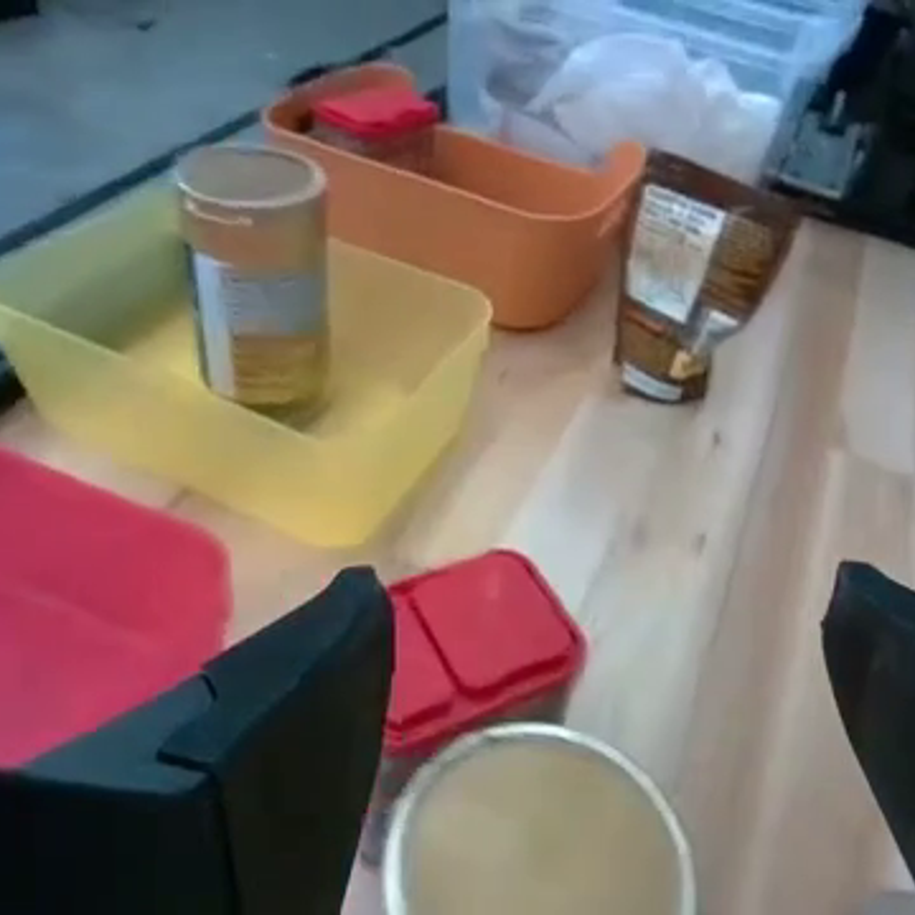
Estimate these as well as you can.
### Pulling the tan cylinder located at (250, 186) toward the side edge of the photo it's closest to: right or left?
left

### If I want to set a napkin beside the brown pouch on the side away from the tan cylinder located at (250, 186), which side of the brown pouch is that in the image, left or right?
right

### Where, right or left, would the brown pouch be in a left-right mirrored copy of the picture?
left

